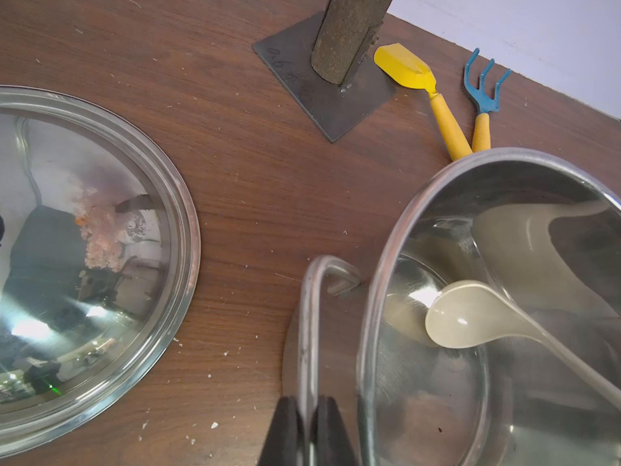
Compared with the fingertips, the lid @ <42, 257> sits off to the side by 209 millimeters to the left.
The distance between the lens and the lid @ <42, 257> is 217 millimeters.
